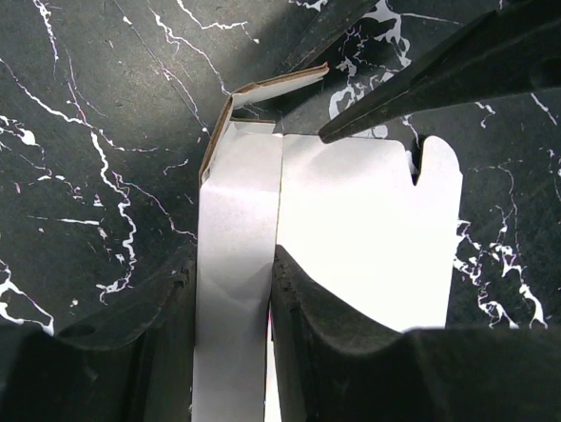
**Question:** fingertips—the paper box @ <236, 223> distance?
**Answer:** 29 millimeters

